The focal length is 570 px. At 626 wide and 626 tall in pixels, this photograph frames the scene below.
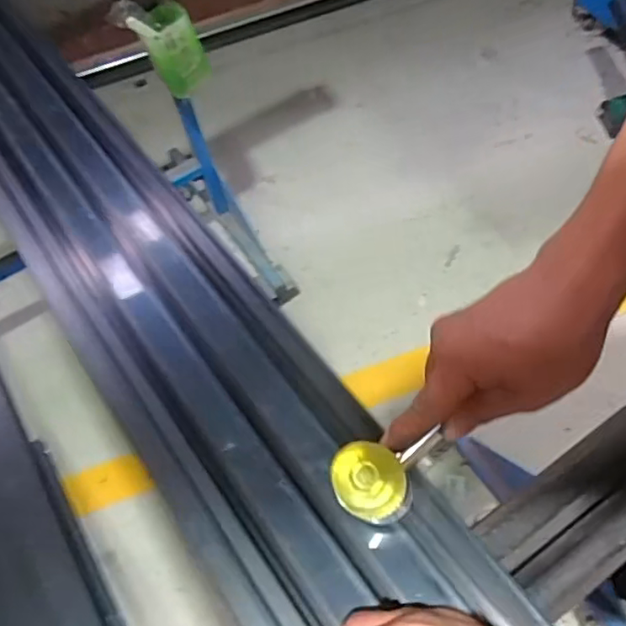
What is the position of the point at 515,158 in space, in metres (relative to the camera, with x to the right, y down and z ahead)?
(0.623, -0.477, 1.777)

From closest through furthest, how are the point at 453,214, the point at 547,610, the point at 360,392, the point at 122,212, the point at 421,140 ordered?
the point at 547,610, the point at 122,212, the point at 360,392, the point at 453,214, the point at 421,140

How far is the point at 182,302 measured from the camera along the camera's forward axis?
0.538 m

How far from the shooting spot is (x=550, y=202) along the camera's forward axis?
1662 millimetres

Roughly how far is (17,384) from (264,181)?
90.8 cm

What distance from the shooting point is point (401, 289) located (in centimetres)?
158.4

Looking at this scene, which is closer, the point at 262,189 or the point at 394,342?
the point at 394,342

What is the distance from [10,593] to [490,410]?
366 millimetres

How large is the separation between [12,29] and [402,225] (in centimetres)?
113.2

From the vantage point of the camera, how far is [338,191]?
1.792 m

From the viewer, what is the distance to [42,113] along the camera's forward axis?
67.2 centimetres

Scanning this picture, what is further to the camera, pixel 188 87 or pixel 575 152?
pixel 575 152

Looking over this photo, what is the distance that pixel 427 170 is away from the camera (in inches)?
70.16

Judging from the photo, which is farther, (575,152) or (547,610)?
(575,152)

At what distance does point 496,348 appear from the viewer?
0.337 metres

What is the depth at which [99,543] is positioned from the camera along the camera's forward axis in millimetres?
1294

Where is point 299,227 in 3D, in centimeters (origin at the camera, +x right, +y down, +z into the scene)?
(-3.9, -25.5, 170.3)

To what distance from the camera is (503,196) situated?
5.504 ft

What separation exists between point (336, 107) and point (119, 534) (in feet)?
4.802

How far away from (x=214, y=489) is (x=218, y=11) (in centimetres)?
199.9

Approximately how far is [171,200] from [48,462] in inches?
10.98

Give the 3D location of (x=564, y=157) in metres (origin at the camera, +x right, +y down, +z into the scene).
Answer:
(0.766, -0.473, 1.757)

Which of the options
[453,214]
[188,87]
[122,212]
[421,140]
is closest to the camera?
[122,212]
